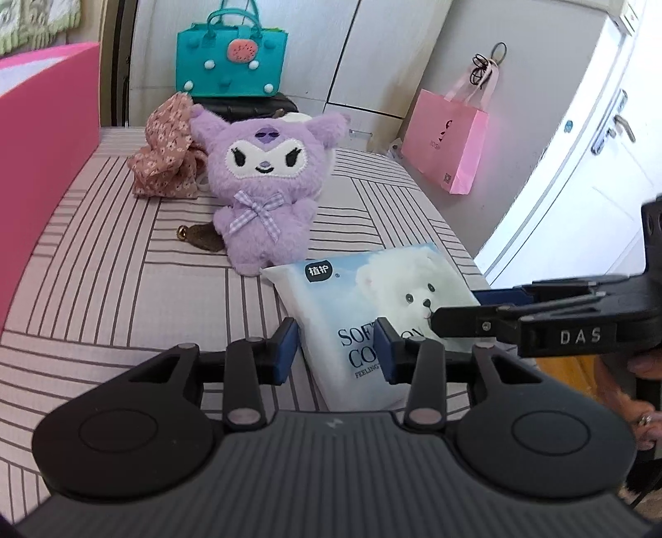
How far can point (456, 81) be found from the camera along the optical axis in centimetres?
88.1

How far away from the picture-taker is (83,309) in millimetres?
130

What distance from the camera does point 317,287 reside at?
0.17 meters

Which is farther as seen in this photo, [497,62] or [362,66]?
[362,66]

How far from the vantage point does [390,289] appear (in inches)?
7.40

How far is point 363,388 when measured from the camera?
0.15 meters

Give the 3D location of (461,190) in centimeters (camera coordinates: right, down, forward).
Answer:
(37.3, -18.8, 83.1)

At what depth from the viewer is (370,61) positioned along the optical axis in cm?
94.2

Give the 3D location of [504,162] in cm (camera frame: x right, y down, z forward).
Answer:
(46.1, -25.0, 71.5)

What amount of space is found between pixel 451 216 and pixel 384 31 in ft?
2.26

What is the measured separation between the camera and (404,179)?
0.37 metres

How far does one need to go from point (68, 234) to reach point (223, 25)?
0.84 m

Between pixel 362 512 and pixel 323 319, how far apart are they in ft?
0.41

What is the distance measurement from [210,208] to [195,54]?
2.201 feet

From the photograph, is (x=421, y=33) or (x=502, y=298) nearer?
(x=502, y=298)

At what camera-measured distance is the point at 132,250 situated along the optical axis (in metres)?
0.17

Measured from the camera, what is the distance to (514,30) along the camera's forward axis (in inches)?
24.08

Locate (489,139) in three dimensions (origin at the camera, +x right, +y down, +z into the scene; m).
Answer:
(0.445, -0.329, 0.757)

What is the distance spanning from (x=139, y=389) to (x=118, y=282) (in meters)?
0.12

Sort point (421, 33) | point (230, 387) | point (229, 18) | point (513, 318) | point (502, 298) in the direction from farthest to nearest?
point (421, 33) > point (229, 18) > point (502, 298) > point (513, 318) > point (230, 387)

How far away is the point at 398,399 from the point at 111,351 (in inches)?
6.04

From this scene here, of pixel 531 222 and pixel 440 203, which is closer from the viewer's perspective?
pixel 531 222

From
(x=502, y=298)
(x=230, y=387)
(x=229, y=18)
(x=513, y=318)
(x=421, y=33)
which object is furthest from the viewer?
(x=421, y=33)
